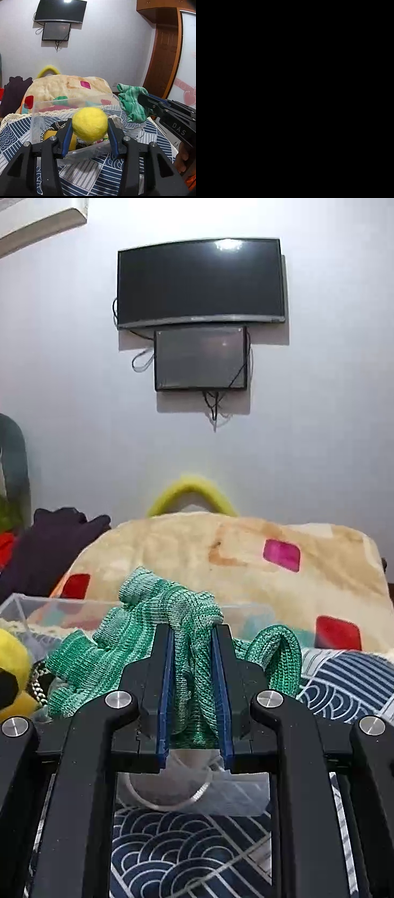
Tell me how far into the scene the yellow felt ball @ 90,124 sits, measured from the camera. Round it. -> Around 0.10 m.
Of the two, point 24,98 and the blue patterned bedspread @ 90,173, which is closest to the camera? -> The blue patterned bedspread @ 90,173.
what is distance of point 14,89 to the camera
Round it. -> Around 0.46 m.
